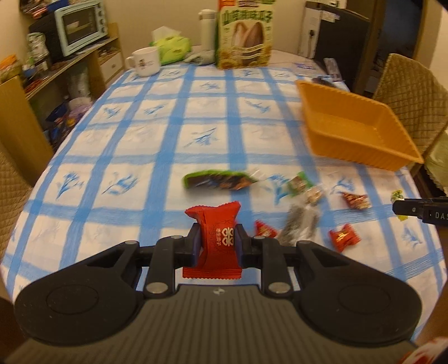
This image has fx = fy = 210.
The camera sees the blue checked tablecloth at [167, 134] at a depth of 38.1 cm.
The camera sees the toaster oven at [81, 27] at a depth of 79.0 cm.
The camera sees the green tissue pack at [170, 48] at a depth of 62.3 cm.
